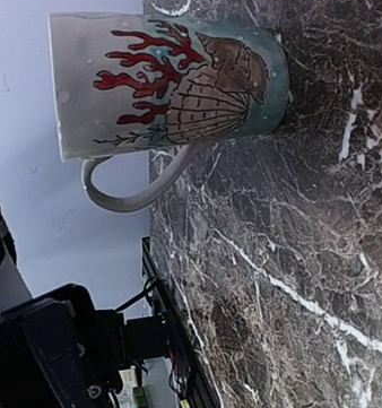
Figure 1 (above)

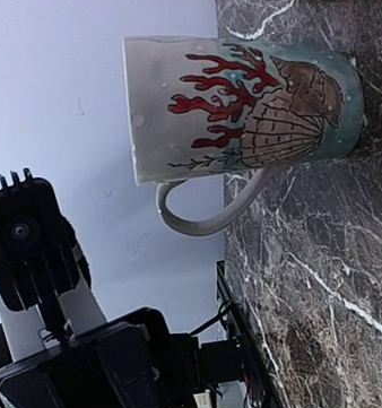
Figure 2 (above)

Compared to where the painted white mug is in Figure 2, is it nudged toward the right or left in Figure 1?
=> Left
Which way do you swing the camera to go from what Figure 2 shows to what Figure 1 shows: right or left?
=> Right
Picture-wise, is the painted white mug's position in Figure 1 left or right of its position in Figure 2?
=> Left
